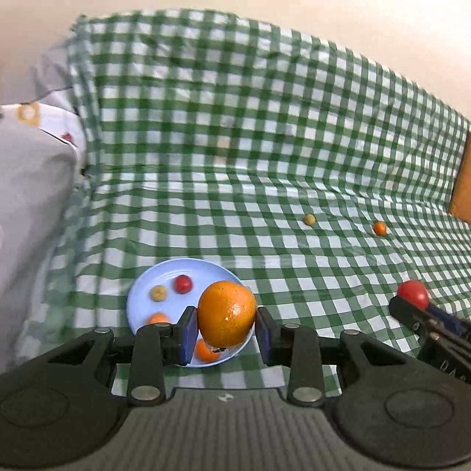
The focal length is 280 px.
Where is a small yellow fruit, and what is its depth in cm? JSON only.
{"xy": [309, 219], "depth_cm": 64.1}
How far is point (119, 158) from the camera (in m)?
0.63
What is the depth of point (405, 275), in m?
0.58
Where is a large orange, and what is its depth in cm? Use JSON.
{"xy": [226, 314], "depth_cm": 13.2}
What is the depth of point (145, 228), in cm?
51.7
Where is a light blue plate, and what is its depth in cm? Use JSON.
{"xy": [147, 288], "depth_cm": 42.6}
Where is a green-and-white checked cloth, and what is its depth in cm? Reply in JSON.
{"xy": [272, 147], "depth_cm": 71.5}
